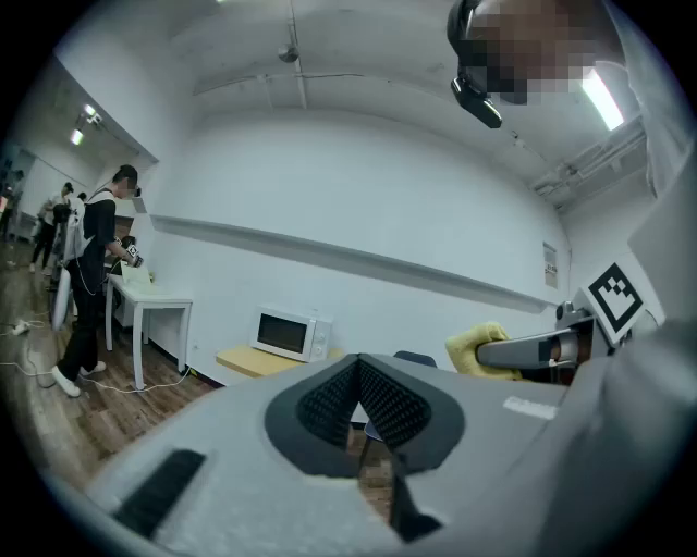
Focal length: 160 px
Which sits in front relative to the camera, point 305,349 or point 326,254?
point 305,349
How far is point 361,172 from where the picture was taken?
4.4 feet
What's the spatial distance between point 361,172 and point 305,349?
4.9 feet
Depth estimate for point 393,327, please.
4.3 feet
